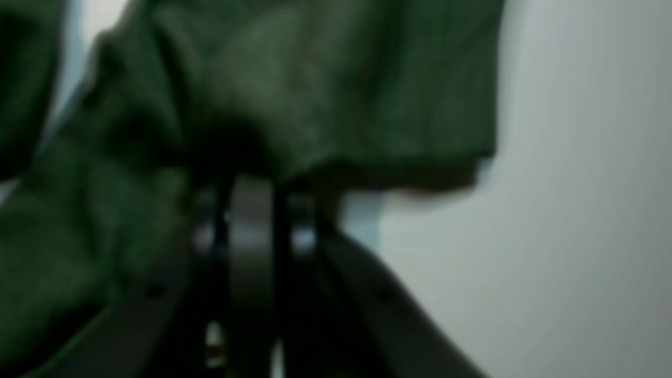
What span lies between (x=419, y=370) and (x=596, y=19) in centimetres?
18.6

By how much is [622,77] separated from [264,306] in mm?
174

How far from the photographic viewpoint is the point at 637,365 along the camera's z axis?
0.643 ft

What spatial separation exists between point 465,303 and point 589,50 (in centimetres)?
10.1

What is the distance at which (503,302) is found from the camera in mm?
190

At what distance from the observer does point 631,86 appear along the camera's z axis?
21.1 cm

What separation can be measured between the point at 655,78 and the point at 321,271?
175 mm

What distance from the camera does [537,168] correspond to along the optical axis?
19.9 centimetres

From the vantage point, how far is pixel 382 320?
76mm

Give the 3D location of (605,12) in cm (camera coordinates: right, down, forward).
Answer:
(9.5, -6.2, 21.3)

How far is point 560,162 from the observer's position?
20.1cm

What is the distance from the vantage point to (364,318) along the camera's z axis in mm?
76

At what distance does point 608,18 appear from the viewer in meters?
0.213

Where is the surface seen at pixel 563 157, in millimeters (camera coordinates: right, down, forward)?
(78, -10, 202)

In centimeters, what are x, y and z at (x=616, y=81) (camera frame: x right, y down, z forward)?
(9.8, -3.7, 21.0)

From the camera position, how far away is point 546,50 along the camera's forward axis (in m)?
0.206
